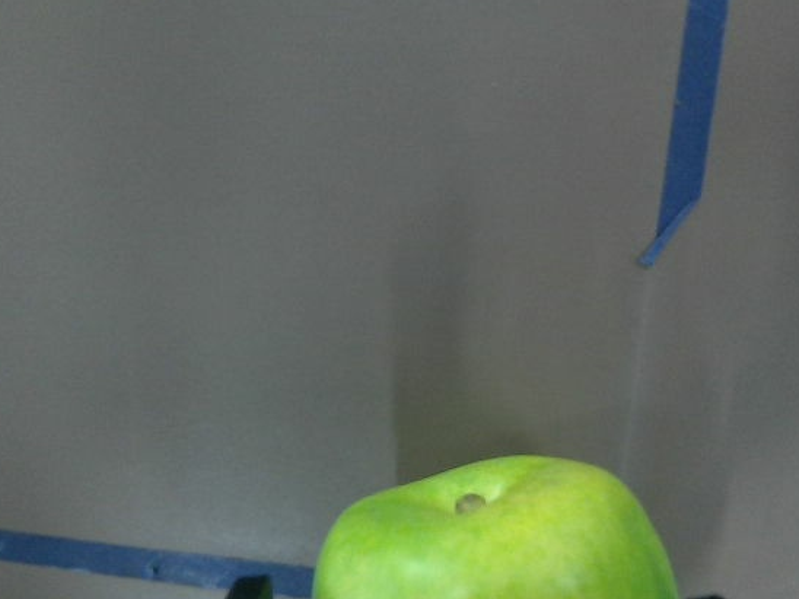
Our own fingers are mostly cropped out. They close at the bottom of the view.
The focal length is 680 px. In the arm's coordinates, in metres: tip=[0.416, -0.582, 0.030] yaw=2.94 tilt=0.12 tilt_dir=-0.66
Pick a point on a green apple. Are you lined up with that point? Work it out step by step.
Green apple: pixel (500, 576)
Spot straight below the gripper: (474, 587)
Error right in the picture ≈ 0.006 m
Error up in the picture ≈ 0.015 m
Picture right, in the arm's axes = (cos(yaw), sin(yaw)) = (cos(2.94), sin(2.94)) = (-0.980, 0.200)
Picture up, in the arm's axes = (-sin(yaw), cos(yaw)) = (-0.200, -0.980)
Move = error right * picture right + error up * picture up = 0.006 * (-0.980, 0.200) + 0.015 * (-0.200, -0.980) = (-0.009, -0.013) m
New position = tip + move = (0.416, -0.582) + (-0.009, -0.013) = (0.407, -0.595) m
Length of the move = sqrt((-0.009)^2 + (-0.013)^2) = 0.016 m
Lined up (within 0.02 m)? 0.016 < 0.02, so yes
